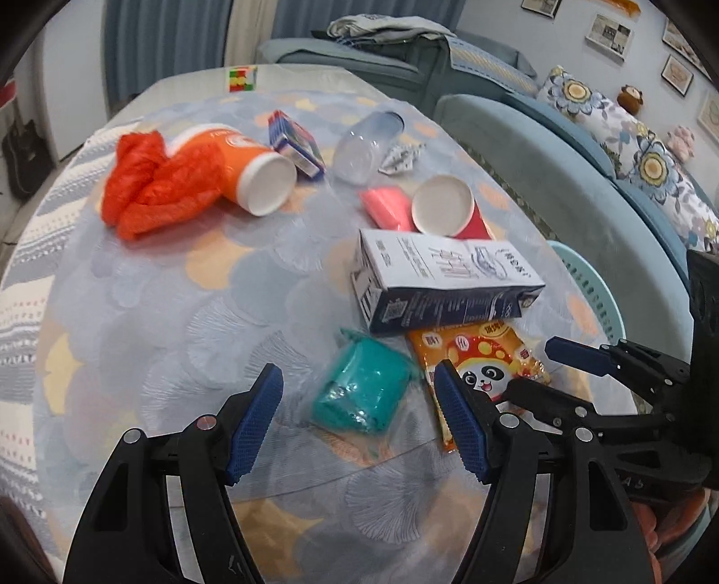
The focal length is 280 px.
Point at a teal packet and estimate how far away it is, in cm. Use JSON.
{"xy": [362, 391], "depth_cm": 12.7}
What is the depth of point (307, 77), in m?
0.58
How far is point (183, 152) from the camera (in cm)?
16.9
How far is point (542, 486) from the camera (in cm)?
12.5
